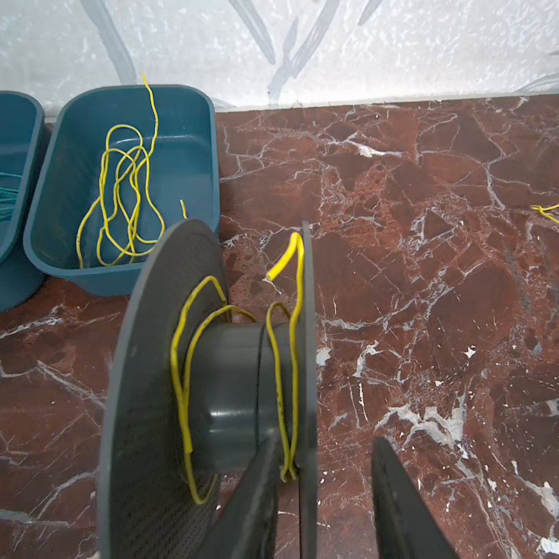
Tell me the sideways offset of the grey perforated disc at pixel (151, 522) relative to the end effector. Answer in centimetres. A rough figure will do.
6cm left, more or less.
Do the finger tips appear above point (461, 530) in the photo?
Yes.
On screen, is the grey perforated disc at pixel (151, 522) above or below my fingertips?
In the 2D image, the grey perforated disc at pixel (151, 522) is below the fingertips.
